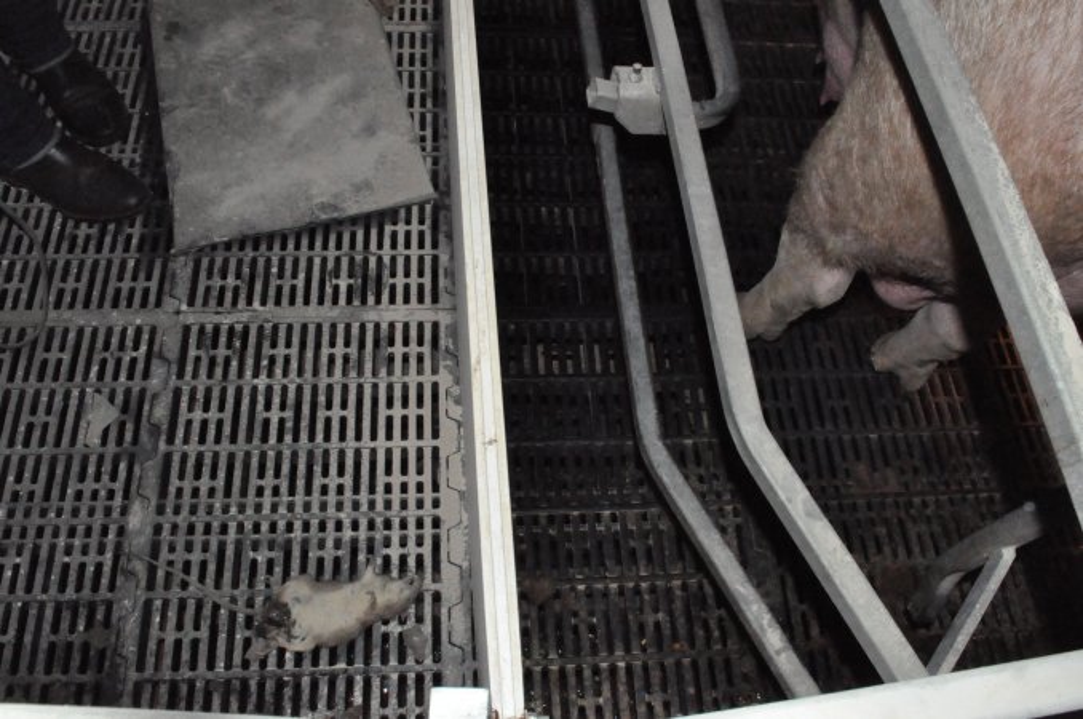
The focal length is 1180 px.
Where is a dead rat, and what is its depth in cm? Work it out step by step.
Location: (315, 609)
Endpoints: (139, 558), (411, 603)
Apparent span = sqrt((411 - 139)^2 + (603 - 558)^2) = 276 px
Physical span ≈ 40.3 cm
Distance = focal length * physical span / apparent span = 1180 * 40.3 / 276 = 172.3 cm
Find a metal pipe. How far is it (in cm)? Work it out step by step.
Location: (971, 558)
Endpoints: (908, 609), (1035, 507)
Apparent span = sqrt((1035 - 908)^2 + (609 - 507)^2) = 163 px
Physical span ≈ 24.5 cm
Distance = focal length * physical span / apparent span = 1180 * 24.5 / 163 = 177.4 cm
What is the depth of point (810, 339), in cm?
225.6
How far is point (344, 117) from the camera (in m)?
2.04
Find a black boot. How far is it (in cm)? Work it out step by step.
Location: (85, 101)
Endpoints: (53, 66), (120, 139)
Apparent span = sqrt((120 - 53)^2 + (139 - 66)^2) = 99 px
Physical span ≈ 17.0 cm
Distance = focal length * physical span / apparent span = 1180 * 17.0 / 99 = 202.6 cm
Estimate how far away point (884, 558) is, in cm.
206.1
